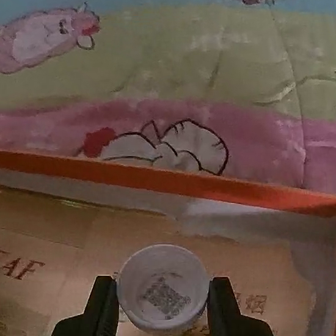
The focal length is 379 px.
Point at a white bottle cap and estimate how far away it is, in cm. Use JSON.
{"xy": [164, 296], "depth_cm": 11.9}
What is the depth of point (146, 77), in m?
0.235
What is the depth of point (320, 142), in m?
0.184
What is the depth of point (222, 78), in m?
0.224
